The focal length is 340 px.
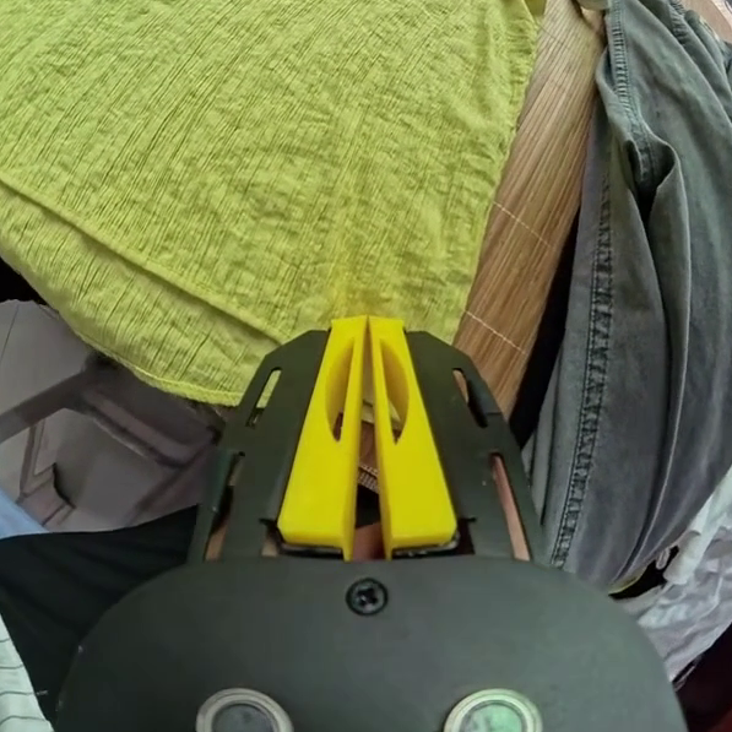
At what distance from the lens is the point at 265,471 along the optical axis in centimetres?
7.2

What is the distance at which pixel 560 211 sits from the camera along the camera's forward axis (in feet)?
0.646

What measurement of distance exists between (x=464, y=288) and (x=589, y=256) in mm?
91

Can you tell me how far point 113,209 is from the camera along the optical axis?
0.473 ft

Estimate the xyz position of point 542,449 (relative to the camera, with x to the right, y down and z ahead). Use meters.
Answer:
(0.106, 0.052, 0.189)

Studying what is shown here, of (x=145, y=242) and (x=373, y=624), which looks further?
(x=145, y=242)

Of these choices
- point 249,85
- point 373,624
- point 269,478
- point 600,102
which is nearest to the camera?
point 373,624

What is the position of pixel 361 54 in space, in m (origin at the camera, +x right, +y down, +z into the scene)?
(-0.005, -0.195, 0.160)

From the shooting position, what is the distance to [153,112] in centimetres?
14.1

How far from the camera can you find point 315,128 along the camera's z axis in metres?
0.162

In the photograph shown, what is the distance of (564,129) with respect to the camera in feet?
0.634

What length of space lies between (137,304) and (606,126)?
1.094 feet

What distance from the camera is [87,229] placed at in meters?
0.141

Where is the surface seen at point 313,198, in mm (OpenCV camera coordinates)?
(-29, -88, 166)

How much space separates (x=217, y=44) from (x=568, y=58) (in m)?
0.288

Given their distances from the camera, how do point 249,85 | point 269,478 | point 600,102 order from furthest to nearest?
point 600,102 → point 249,85 → point 269,478

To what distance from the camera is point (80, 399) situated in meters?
0.496

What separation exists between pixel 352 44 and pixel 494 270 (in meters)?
0.174

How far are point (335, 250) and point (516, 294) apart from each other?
4.46 inches

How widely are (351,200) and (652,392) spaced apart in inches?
7.99

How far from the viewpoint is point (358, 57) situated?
160 millimetres

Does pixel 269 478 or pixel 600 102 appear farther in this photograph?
pixel 600 102
